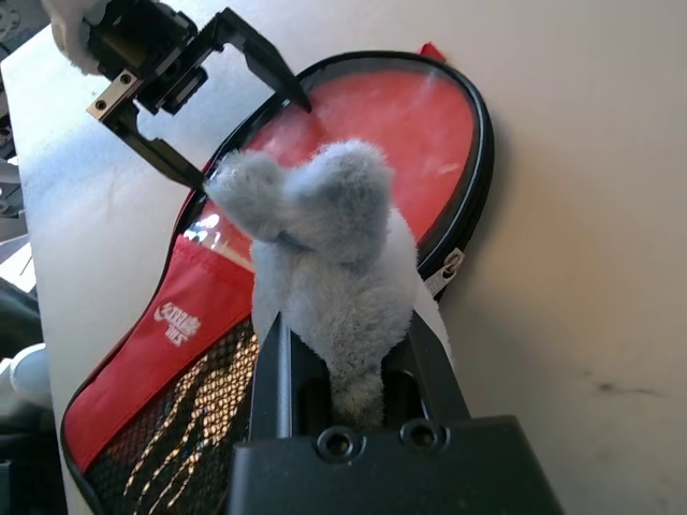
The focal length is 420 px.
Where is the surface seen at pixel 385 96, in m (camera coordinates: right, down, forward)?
(0.031, -0.104, 0.273)

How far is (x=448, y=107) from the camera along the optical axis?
0.25 metres

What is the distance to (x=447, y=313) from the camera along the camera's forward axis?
0.685 ft

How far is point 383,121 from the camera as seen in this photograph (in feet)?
0.87

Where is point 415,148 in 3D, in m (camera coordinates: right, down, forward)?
(0.045, -0.063, 0.243)

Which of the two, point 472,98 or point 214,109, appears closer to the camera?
point 472,98

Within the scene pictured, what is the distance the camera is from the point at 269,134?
30.4 centimetres

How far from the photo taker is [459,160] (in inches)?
8.86

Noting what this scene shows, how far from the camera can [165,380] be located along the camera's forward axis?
222mm

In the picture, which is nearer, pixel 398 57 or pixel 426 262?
pixel 426 262

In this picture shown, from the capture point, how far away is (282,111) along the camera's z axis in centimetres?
30.8

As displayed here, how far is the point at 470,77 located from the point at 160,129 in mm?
271

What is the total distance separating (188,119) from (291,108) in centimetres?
12.1

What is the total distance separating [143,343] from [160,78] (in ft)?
0.51

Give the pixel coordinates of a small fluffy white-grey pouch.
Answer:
[321, 235]

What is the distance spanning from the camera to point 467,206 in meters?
0.21

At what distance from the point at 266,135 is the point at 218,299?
0.13 meters

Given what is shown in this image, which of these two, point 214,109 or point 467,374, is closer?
point 467,374
